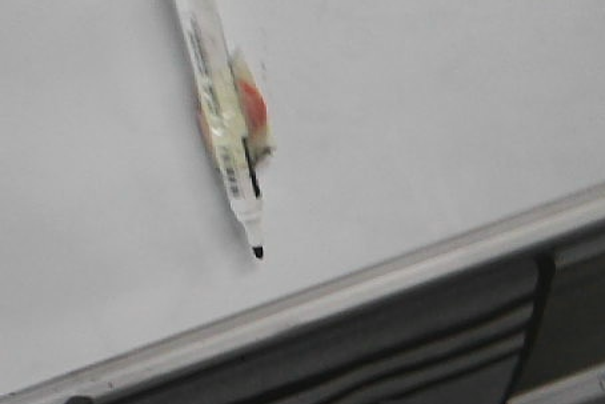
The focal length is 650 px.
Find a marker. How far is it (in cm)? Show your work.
Pixel: (227, 131)
Opposite edges: (202, 114), (241, 105)
Size in pixels = √((241 − 202)² + (114 − 105)²) = 40 px
Real size ≈ 1.7 cm
Depth = focal length × real size ÷ size in pixels = 650 × 1.7 ÷ 40 = 27.6 cm
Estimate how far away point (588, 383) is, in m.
0.69
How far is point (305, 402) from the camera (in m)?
0.49
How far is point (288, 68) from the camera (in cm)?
29.0
